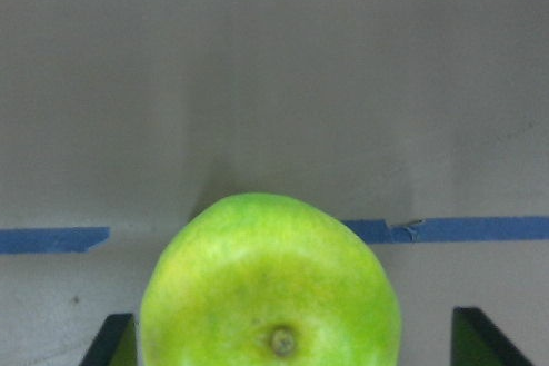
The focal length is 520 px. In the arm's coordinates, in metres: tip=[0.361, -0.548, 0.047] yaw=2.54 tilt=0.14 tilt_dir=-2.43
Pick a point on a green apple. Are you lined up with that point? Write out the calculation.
Green apple: at (271, 304)
Going straight down, the gripper lands at: (289, 321)
Gap right in the picture: about -0.006 m
Gap up in the picture: about 0.007 m
Picture right, in the arm's axes = (cos(yaw), sin(yaw)) = (cos(2.54), sin(2.54)) = (-0.824, 0.566)
Picture up, in the arm's axes = (-sin(yaw), cos(yaw)) = (-0.566, -0.824)
Move = gap right * picture right + gap up * picture up = -0.006 * (-0.824, 0.566) + 0.007 * (-0.566, -0.824) = (0.001, -0.009) m
Target = tip + move = (0.361, -0.548) + (0.001, -0.009) = (0.362, -0.557) m
Distance to move = sqrt(0.001^2 + (-0.009)^2) = 0.009 m
Lined up (within 0.02 m)? 0.009 < 0.02, so yes
